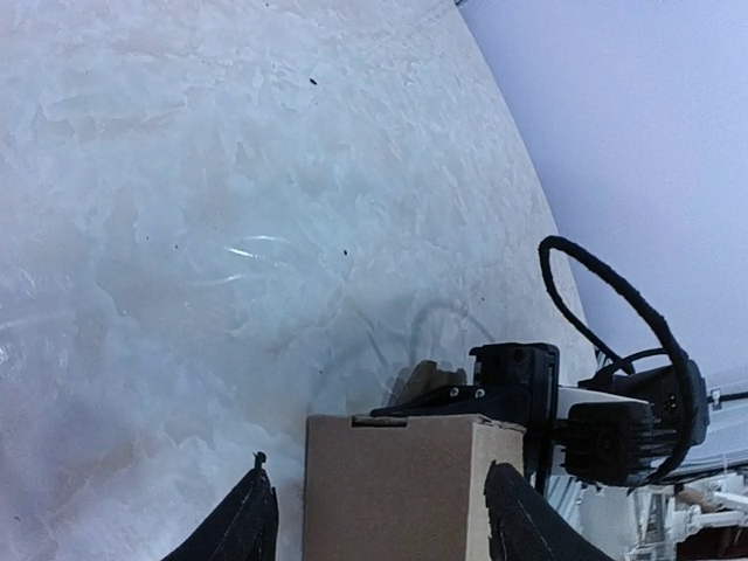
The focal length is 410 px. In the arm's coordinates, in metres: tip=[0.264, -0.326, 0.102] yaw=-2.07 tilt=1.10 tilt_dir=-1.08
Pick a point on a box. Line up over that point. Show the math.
Box: pixel (393, 484)
Where the gripper would land: (214, 461)
Error right in the picture ≈ 0.051 m
Error up in the picture ≈ -0.008 m
Picture right, in the arm's axes = (cos(yaw), sin(yaw)) = (cos(-2.07), sin(-2.07)) = (-0.479, -0.878)
Picture up, in the arm's axes = (-sin(yaw), cos(yaw)) = (0.878, -0.479)
Move = error right × picture right + error up × picture up = 0.051 × (-0.479, -0.878) + (-0.008) × (0.878, -0.479) = (-0.031, -0.041) m
Goal = tip + move = (0.264, -0.326) + (-0.031, -0.041) = (0.233, -0.367) m
Length of the move = √((-0.031)² + (-0.041)²) = 0.051 m
Lined up before moving (within 0.02 m)? 0.051 ≥ 0.02, so no
